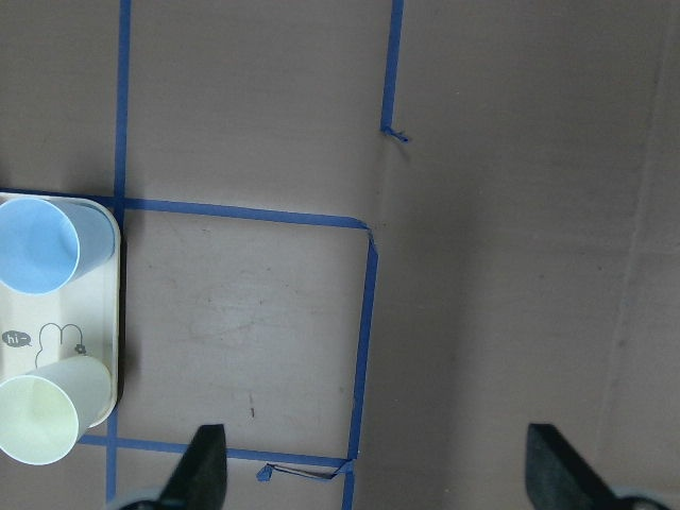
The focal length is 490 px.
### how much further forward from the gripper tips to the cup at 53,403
approx. 29.3 cm

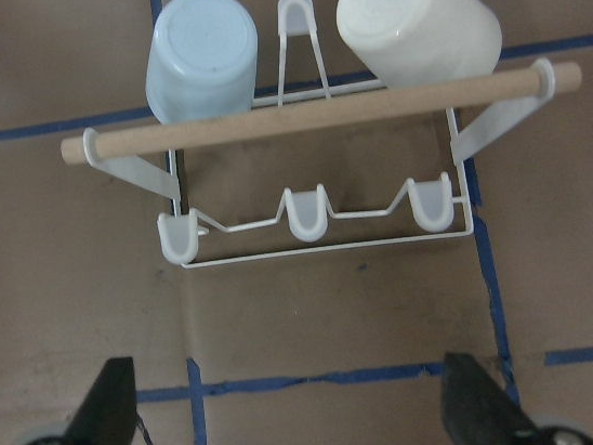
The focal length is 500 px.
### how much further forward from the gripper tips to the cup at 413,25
approx. 12.0 cm

